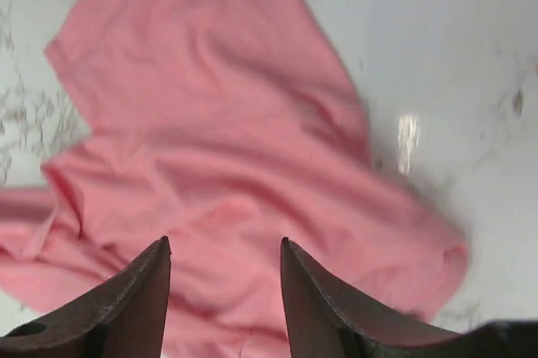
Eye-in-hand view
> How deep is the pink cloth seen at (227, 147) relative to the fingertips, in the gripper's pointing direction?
12.5 centimetres.
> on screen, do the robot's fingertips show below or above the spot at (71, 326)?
Above.
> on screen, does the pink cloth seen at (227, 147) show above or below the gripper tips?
Above.
